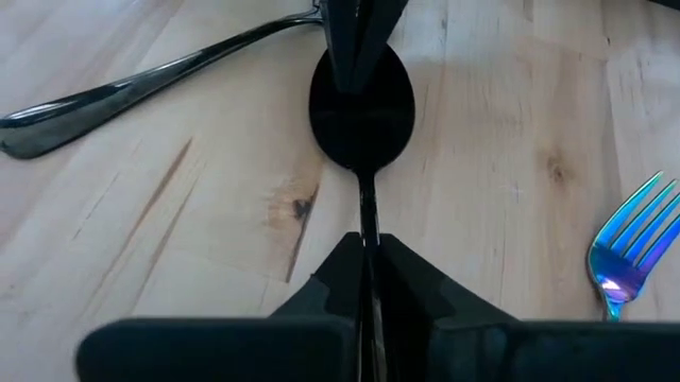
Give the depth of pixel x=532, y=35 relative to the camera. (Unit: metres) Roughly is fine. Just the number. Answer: 0.19
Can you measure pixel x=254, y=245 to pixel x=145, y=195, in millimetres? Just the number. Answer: 42
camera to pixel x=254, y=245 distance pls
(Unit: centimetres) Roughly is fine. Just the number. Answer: 12
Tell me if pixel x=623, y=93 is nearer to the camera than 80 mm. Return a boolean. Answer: False
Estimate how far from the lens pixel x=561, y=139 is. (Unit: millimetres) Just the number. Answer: 162
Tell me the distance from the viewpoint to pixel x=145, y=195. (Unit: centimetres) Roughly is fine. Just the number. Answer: 12
